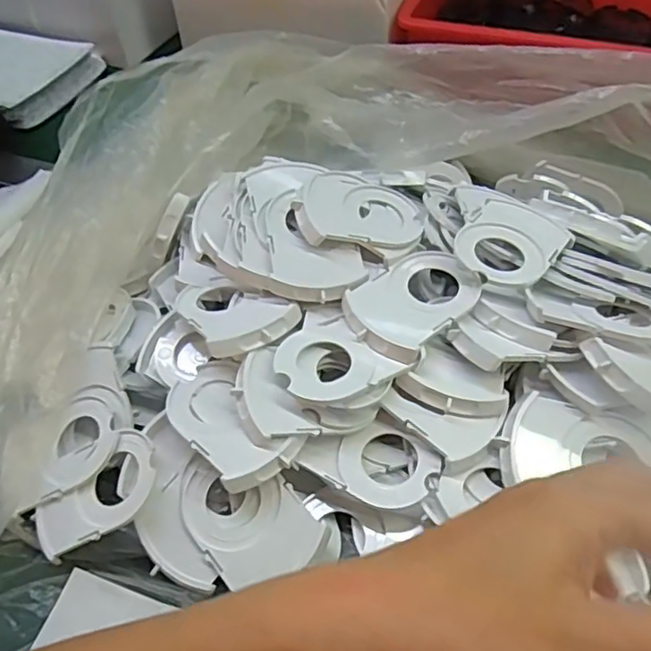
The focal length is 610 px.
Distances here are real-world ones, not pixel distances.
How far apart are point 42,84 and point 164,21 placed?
16.6 centimetres

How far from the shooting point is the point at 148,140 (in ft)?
1.400

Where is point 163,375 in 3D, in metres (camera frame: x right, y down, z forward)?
(-0.097, 0.030, 0.363)

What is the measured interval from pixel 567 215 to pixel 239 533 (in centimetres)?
27.5

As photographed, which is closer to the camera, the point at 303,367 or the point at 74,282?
the point at 303,367

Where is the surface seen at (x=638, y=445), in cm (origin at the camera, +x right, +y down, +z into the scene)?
(16.1, 6.2, 31.2)

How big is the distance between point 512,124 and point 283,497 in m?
0.277

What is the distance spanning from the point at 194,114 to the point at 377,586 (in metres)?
0.376

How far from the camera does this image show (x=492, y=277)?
344mm

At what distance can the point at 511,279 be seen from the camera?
34.2cm

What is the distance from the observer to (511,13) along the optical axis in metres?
0.635

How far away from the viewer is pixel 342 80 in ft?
1.670

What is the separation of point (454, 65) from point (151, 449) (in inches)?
13.93

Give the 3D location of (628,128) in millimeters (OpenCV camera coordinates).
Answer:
(200, -130, 401)

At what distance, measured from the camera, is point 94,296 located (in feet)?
1.267

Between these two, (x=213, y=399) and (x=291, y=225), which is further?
(x=291, y=225)

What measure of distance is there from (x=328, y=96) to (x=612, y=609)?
44.3cm

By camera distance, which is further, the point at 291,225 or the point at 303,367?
the point at 291,225

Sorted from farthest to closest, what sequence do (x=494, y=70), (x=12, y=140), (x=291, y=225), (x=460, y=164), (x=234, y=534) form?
(x=12, y=140) → (x=460, y=164) → (x=494, y=70) → (x=291, y=225) → (x=234, y=534)

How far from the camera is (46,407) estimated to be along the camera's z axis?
34.7 cm

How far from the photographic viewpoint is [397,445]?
34.0 cm

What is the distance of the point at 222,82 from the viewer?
467 mm

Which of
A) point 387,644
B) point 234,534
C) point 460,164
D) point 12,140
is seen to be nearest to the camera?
point 387,644
